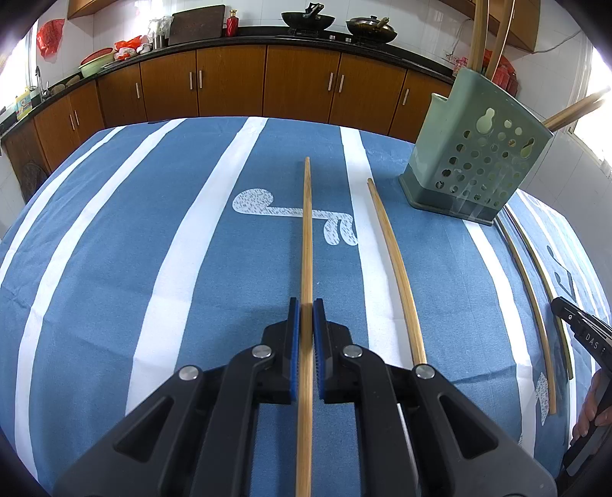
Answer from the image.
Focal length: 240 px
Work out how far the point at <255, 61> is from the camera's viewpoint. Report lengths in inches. Roughly 35.9 in.
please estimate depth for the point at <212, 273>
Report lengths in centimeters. The point at <212, 273> sits about 14.0 cm away.
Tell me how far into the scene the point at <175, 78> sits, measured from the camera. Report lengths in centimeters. Roughly 90.7 cm.
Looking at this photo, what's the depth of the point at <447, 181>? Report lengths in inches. 7.4 in or so.
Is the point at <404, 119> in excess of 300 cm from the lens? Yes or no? No.
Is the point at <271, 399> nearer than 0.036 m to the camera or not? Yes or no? No.
